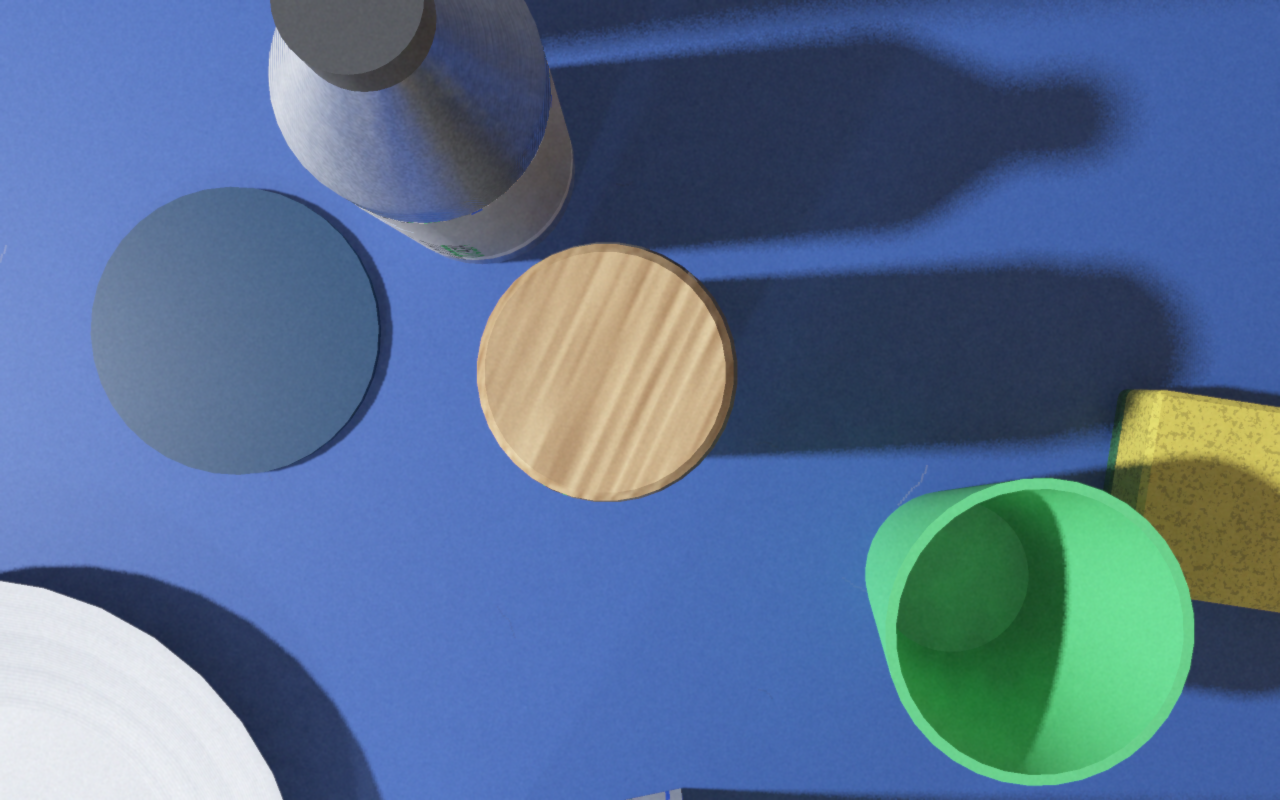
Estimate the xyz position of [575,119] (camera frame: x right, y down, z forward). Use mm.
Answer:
(-23, -101, 389)

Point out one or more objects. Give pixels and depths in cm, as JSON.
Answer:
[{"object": "bottle", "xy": [427, 117], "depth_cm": 24.1}, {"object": "coaster", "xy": [235, 330], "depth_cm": 38.7}]

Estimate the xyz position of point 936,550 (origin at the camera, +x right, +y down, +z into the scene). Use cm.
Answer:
(10.6, 5.4, 38.9)

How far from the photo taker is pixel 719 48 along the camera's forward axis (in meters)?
0.389

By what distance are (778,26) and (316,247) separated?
183 millimetres

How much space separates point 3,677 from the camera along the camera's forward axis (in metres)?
0.386

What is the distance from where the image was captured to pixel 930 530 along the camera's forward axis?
30.4 cm

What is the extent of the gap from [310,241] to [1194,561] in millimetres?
323

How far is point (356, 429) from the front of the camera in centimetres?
39.2

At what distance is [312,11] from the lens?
21.1 centimetres

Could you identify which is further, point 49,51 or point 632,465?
point 49,51

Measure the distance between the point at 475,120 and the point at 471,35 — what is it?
19 millimetres

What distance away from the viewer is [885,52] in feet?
1.276

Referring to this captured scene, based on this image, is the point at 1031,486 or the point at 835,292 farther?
the point at 835,292

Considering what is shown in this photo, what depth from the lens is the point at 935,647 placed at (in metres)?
0.390

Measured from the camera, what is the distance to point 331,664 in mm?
394

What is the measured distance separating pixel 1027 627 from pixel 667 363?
207 millimetres
